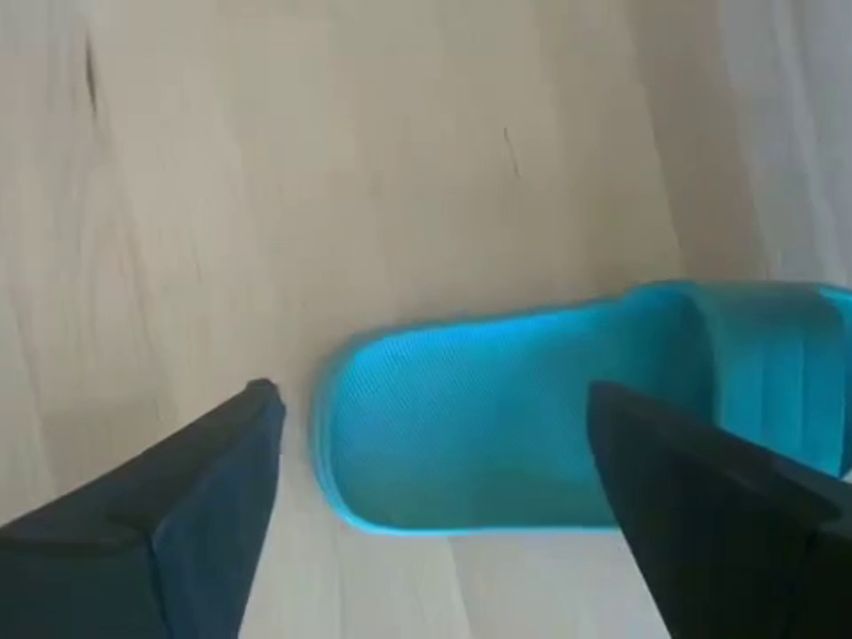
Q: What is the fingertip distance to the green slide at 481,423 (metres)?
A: ~0.135 m
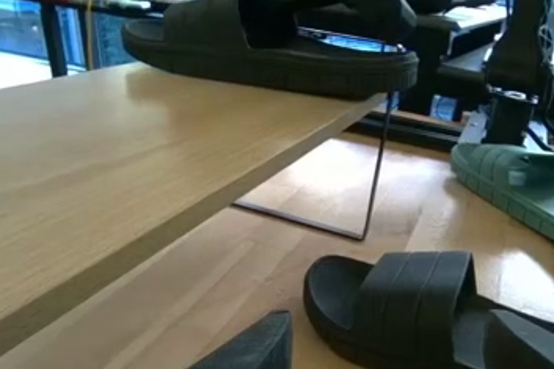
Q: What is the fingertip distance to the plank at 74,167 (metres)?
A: ~0.183 m
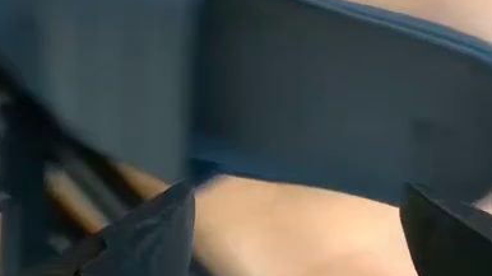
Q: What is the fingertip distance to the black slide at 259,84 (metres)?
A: ~0.068 m
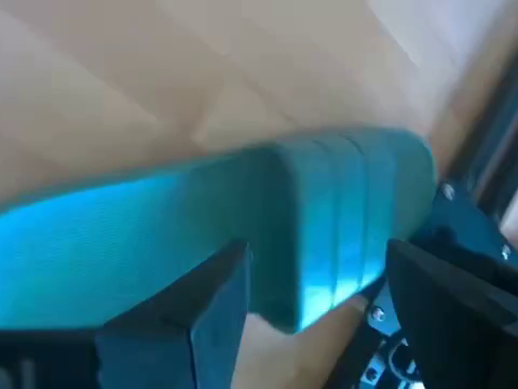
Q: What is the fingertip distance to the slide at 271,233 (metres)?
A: ~0.086 m
